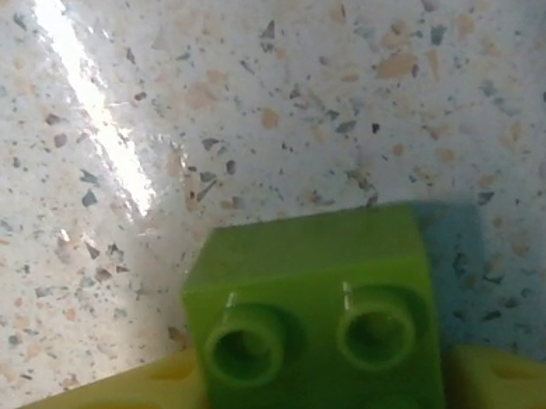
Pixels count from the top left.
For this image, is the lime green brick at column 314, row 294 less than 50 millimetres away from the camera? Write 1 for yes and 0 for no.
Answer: 0
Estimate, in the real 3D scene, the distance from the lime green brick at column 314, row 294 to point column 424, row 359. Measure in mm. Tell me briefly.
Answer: About 17 millimetres apart.
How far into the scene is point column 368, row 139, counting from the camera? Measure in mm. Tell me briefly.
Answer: About 80 millimetres from the camera.
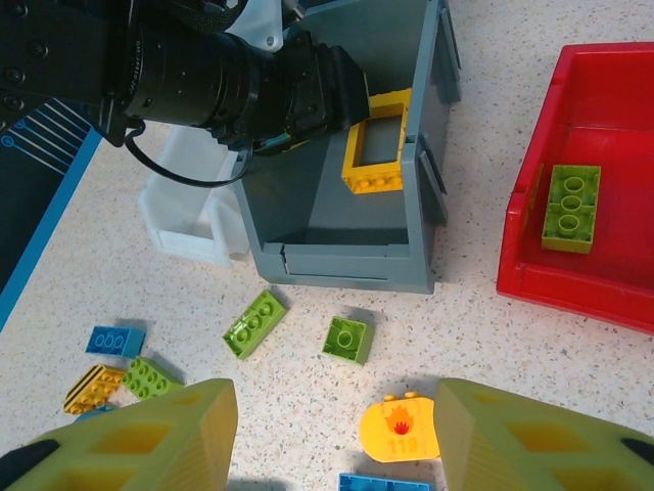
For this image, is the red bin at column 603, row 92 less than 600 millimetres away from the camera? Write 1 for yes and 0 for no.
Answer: 1
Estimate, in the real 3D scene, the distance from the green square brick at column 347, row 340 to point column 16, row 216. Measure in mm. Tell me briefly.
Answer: About 642 millimetres apart.
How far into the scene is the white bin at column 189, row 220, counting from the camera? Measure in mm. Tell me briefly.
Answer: About 486 millimetres from the camera.
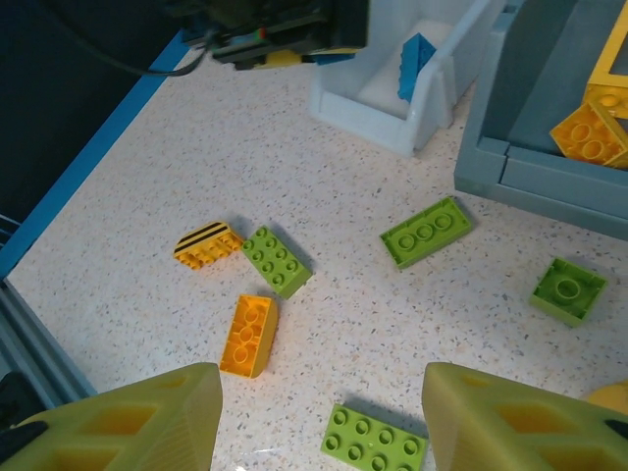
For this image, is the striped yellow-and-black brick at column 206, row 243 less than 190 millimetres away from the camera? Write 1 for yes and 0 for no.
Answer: 0
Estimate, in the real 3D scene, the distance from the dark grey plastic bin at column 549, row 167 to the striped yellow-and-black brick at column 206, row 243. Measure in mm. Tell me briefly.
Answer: About 276 millimetres apart.
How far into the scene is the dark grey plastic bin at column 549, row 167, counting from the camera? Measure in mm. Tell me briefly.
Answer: About 236 millimetres from the camera.
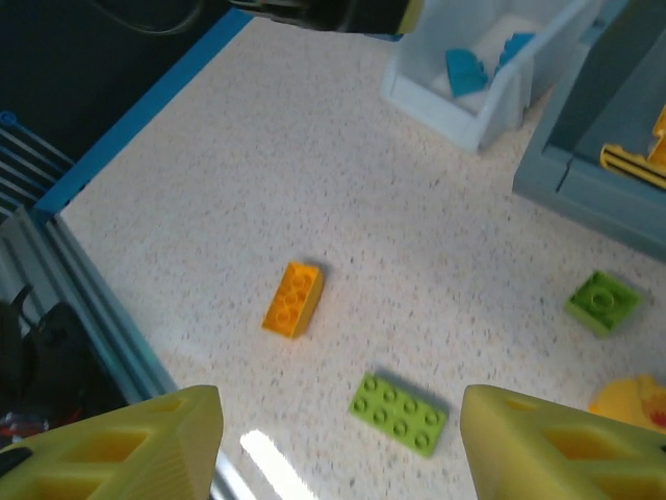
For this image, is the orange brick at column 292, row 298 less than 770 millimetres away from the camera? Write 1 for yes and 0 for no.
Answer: 1
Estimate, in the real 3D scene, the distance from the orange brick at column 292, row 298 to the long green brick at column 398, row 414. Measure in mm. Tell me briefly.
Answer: About 129 millimetres apart.
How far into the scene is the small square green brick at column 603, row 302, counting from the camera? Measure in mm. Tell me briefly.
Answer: About 269 millimetres from the camera.
